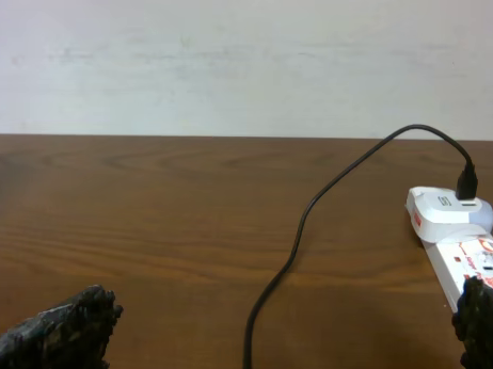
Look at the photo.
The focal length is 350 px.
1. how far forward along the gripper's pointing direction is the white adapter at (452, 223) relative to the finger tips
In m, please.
0.208 m more.
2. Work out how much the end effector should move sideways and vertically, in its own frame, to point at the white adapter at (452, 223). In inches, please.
You'd move 6.4 in to the right and 3.5 in down.
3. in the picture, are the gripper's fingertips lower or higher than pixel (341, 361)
The gripper's fingertips are higher in the picture.
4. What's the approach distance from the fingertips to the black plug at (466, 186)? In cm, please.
It's 22.8 cm.
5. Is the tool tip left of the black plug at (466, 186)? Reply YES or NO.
YES
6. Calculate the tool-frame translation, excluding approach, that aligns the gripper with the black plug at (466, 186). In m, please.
The sideways and vertical offset from the gripper's axis to the black plug at (466, 186) is 0.177 m to the right and 0.060 m down.
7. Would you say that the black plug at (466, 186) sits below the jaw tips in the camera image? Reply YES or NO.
NO.
